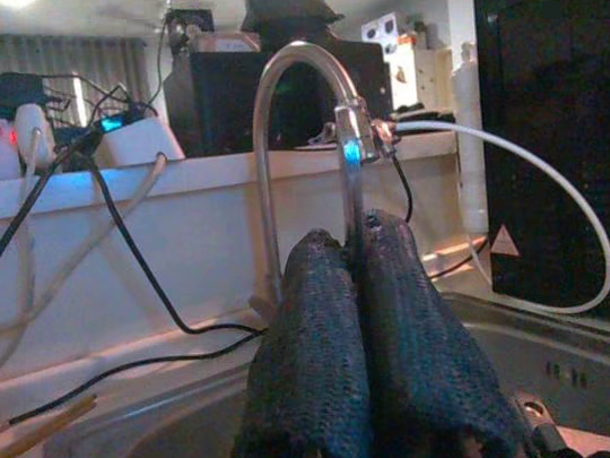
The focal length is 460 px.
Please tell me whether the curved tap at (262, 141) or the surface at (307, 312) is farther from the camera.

the curved tap at (262, 141)

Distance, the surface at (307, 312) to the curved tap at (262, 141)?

0.447 metres

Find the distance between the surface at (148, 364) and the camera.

0.506 metres

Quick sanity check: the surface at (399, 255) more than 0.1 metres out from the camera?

no

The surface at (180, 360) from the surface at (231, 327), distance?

0.066 metres

